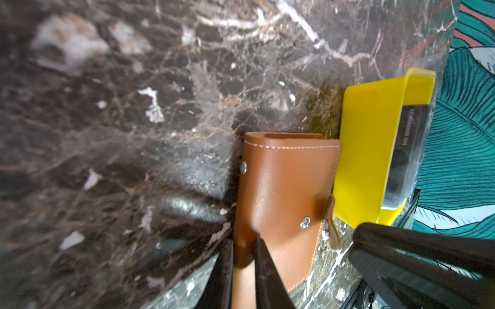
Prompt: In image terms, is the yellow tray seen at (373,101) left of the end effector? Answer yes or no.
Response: no

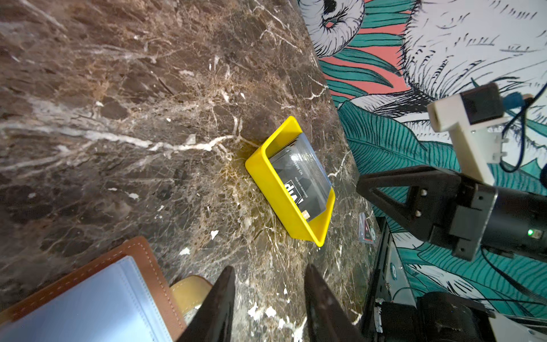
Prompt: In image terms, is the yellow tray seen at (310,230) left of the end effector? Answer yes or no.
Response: no

